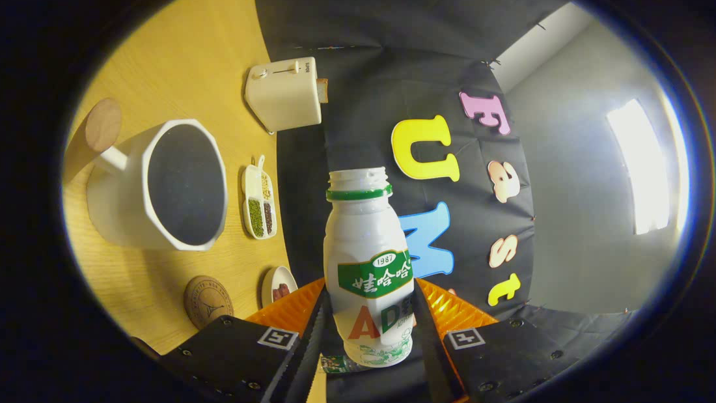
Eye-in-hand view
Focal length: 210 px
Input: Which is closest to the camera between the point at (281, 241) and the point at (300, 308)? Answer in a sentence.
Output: The point at (300, 308) is closer to the camera.
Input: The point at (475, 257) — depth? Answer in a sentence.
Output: The point at (475, 257) sits about 35.6 inches away.
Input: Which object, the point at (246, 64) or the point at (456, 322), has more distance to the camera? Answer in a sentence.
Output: It's the point at (246, 64).
